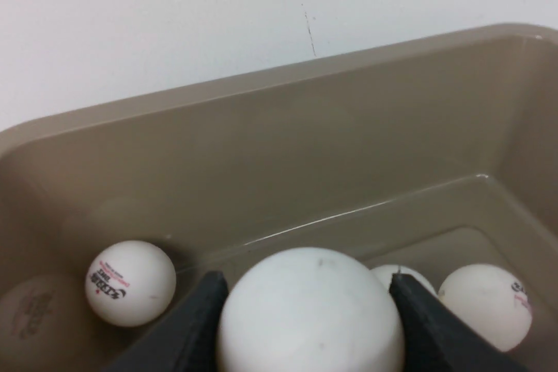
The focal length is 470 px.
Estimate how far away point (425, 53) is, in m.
0.22
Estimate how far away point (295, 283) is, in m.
0.09
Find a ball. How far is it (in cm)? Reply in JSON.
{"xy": [130, 278], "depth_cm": 20.2}
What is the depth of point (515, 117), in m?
0.26
